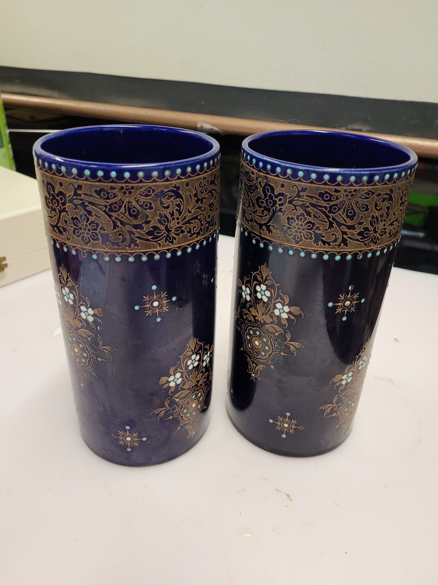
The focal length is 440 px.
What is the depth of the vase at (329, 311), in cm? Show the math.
Edge pixels: (337, 131), (284, 455)
True size ~ 23.3 cm
Size in pixels = sqrt((337 - 284)**2 + (455 - 131)**2) = 328 px
Depth = focal length * true size / size in pixels = 440 * 23.3 / 328 = 31.3 cm
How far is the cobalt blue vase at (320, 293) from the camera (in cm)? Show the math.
Edge pixels: (331, 131), (304, 456)
True size ~ 23.1 cm
Size in pixels = sqrt((331 - 304)**2 + (456 - 131)**2) = 326 px
Depth = focal length * true size / size in pixels = 440 * 23.1 / 326 = 31.2 cm
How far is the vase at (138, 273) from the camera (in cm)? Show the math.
Edge pixels: (125, 126), (125, 465)
True size ~ 22.9 cm
Size in pixels = 465 - 126 = 339 px
Depth = focal length * true size / size in pixels = 440 * 22.9 / 339 = 29.7 cm
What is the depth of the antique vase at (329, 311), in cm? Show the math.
Edge pixels: (339, 131), (264, 449)
True size ~ 23.1 cm
Size in pixels = sqrt((339 - 264)**2 + (449 - 131)**2) = 327 px
Depth = focal length * true size / size in pixels = 440 * 23.1 / 327 = 31.1 cm
